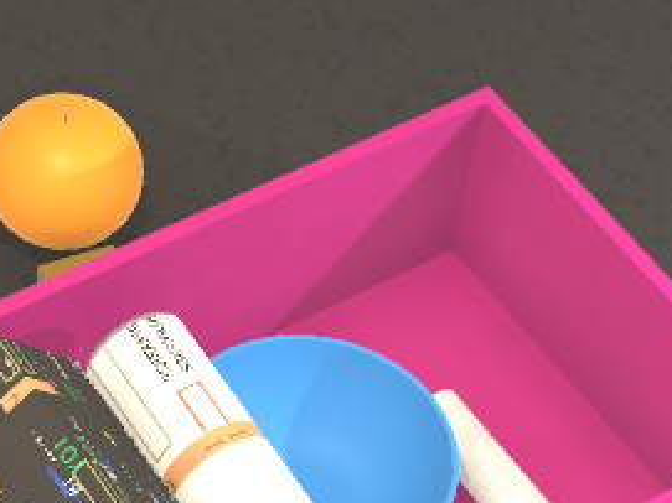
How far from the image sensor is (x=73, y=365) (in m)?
1.35

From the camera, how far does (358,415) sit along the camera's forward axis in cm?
146.3

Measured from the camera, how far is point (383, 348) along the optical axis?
1.52 m

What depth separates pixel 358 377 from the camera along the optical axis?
4.786 feet

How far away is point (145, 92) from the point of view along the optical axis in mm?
1626

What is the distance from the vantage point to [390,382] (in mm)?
1451
